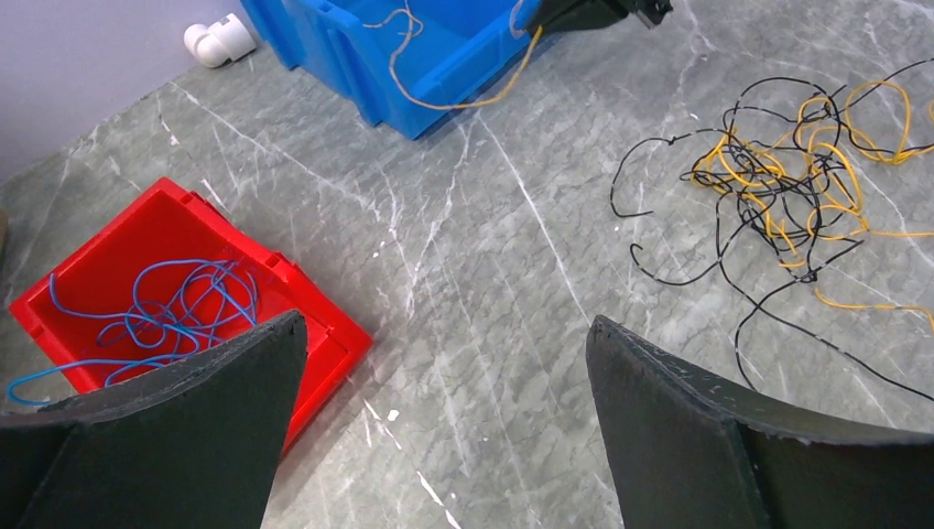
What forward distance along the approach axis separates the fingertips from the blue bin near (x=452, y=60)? about 28.3 centimeters
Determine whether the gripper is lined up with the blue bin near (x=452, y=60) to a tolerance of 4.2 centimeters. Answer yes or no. no
